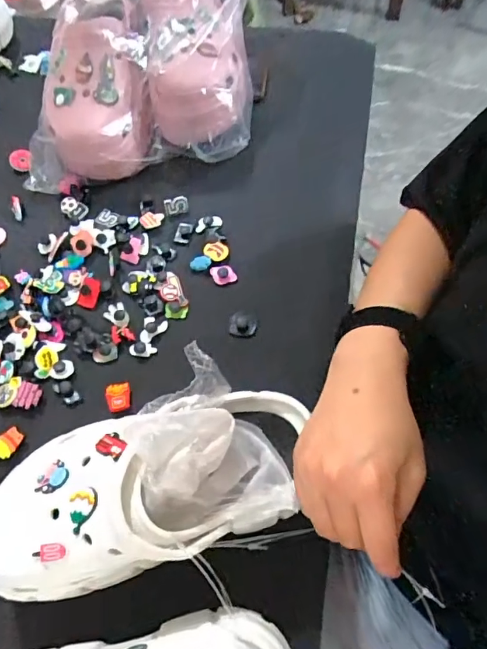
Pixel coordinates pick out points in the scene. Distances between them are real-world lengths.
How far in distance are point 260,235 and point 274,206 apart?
4.5 centimetres

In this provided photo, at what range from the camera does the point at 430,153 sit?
1672 mm

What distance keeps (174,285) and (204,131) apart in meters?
0.19

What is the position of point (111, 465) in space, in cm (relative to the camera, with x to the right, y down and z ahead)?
(-8.7, 9.3, 30.5)

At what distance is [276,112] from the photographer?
1.958ft

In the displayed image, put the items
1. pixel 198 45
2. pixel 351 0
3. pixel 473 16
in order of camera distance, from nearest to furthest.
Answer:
pixel 198 45 < pixel 473 16 < pixel 351 0

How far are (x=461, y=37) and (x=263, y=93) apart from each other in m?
2.23

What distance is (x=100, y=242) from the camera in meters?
0.50

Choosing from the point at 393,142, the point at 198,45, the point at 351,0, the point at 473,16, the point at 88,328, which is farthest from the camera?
the point at 351,0

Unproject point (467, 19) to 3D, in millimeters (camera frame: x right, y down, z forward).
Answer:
(995, -1355, 2057)

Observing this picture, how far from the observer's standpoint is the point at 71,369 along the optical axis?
44.1cm

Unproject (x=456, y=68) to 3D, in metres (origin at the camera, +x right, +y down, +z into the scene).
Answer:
(0.866, -1.042, 1.884)

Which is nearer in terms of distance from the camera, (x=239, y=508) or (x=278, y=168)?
(x=239, y=508)

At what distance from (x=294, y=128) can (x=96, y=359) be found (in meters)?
0.38

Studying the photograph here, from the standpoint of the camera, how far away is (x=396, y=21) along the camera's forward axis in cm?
199.2

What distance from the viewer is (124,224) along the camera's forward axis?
512mm

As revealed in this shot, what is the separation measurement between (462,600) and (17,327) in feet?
1.67

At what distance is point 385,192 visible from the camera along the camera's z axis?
151.2 centimetres

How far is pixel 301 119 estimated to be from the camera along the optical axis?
0.60 metres

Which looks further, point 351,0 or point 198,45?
point 351,0

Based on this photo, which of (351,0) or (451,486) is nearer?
(451,486)

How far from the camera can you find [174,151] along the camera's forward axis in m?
0.54

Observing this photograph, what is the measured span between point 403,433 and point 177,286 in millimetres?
269
